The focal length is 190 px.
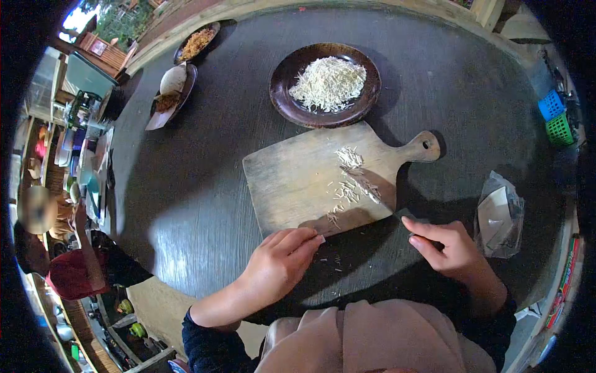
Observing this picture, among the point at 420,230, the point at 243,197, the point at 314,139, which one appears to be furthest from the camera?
the point at 243,197

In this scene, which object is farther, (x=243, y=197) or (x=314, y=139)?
(x=243, y=197)

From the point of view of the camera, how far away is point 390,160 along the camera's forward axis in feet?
0.849

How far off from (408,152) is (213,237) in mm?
368

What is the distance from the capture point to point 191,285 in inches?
13.17

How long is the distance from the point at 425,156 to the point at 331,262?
0.224 meters

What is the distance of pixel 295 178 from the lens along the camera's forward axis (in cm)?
28.7

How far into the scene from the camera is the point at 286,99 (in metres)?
0.302

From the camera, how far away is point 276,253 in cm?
21.3

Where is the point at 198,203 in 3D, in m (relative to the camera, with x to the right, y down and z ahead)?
(-0.203, 0.019, 0.339)

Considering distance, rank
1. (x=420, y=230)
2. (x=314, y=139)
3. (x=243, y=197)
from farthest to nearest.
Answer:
(x=243, y=197), (x=314, y=139), (x=420, y=230)

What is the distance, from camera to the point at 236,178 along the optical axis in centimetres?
32.4

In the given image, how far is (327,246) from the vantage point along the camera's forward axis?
0.285 metres

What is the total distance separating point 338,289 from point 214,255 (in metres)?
0.233

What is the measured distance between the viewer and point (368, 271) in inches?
10.63

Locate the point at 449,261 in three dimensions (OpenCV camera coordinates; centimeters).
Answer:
(18.7, 8.5, 17.4)

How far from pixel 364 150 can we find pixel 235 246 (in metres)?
0.268

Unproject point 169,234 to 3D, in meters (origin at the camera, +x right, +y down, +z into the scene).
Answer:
(-0.303, 0.093, 0.355)

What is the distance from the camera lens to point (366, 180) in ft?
0.873

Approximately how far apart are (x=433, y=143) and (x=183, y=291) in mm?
587

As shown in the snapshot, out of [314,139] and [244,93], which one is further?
[244,93]

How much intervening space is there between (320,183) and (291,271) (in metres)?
0.131
